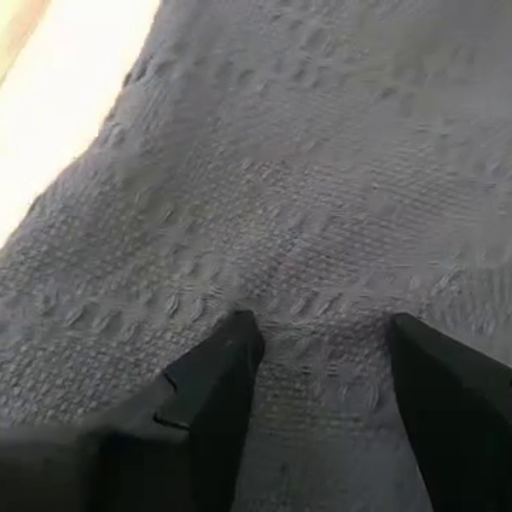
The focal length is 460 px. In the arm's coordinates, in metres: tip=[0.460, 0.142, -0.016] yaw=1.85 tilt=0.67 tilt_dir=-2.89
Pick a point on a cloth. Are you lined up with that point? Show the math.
Cloth: at (448, 161)
Where the gripper would land if lowered vertically: (324, 343)
Gap right in the picture ~ 0.036 m
Gap up in the picture ~ 0.051 m
Picture right, in the arm's axes = (cos(yaw), sin(yaw)) = (cos(1.85), sin(1.85)) = (-0.276, 0.961)
Picture up, in the arm's axes = (-sin(yaw), cos(yaw)) = (-0.961, -0.276)
Move = gap right * picture right + gap up * picture up = 0.036 * (-0.276, 0.961) + 0.051 * (-0.961, -0.276) = (-0.059, 0.021) m
New position = tip + move = (0.460, 0.142) + (-0.059, 0.021) = (0.401, 0.163) m
Length of the move = sqrt((-0.059)**2 + 0.021**2) = 0.063 m
Lined up (within 0.02 m)? 0.063 >= 0.02, so no
